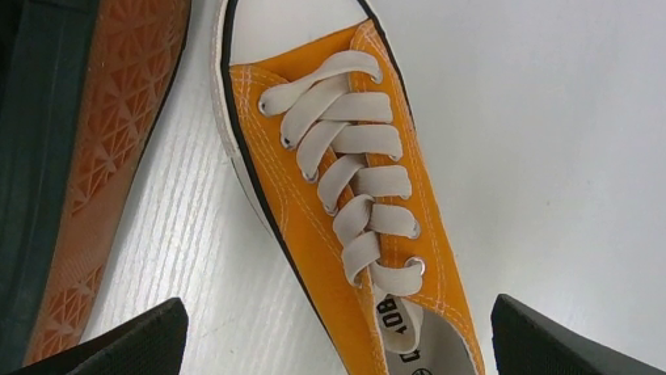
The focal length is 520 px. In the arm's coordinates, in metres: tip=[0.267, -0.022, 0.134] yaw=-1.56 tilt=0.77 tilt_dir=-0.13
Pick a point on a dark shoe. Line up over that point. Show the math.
Dark shoe: at (51, 28)
Spot straight below the gripper: (312, 262)
Offset right in the picture ≈ -0.085 m
Offset up in the picture ≈ 0.085 m
Picture right, in the arm's axes = (cos(yaw), sin(yaw)) = (cos(-1.56), sin(-1.56)) = (0.011, -1.000)
Picture up, in the arm's axes = (-sin(yaw), cos(yaw)) = (1.000, 0.011)
Move = offset right × picture right + offset up × picture up = -0.085 × (0.011, -1.000) + 0.085 × (1.000, 0.011) = (0.084, 0.086) m
Target = tip + move = (0.267, -0.022) + (0.084, 0.086) = (0.351, 0.064) m
Distance to move = √(0.084² + 0.086²) = 0.120 m
Lined up before the move (within 0.02 m)? 0.120 ≥ 0.02, so no
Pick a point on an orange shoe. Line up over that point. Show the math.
Orange shoe: at (311, 102)
Spot straight below the gripper: (312, 262)
Offset right in the picture ≈ 0.000 m
Offset up in the picture ≈ 0.069 m
Picture right, in the arm's axes = (cos(yaw), sin(yaw)) = (cos(-1.56), sin(-1.56)) = (0.011, -1.000)
Picture up, in the arm's axes = (-sin(yaw), cos(yaw)) = (1.000, 0.011)
Move = offset right × picture right + offset up × picture up = 0.000 × (0.011, -1.000) + 0.069 × (1.000, 0.011) = (0.069, 0.001) m
Target = tip + move = (0.267, -0.022) + (0.069, 0.001) = (0.336, -0.021) m
Distance to move = √(0.069² + 0.001²) = 0.069 m
Lined up before the move (within 0.02 m)? 0.069 ≥ 0.02, so no
